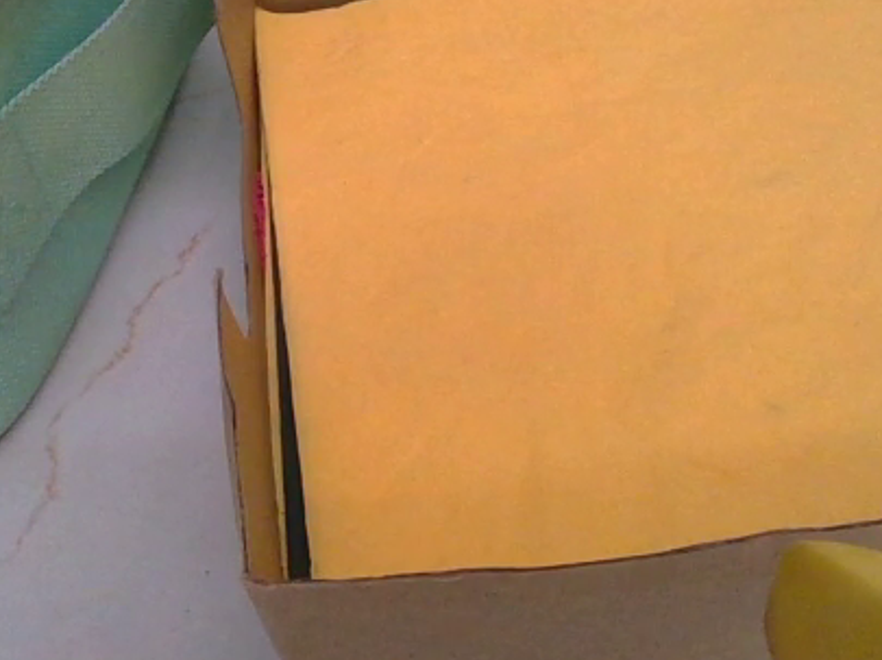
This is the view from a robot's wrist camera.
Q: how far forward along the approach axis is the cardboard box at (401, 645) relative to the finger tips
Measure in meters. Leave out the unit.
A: 0.016
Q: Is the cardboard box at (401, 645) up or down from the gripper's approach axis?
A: down
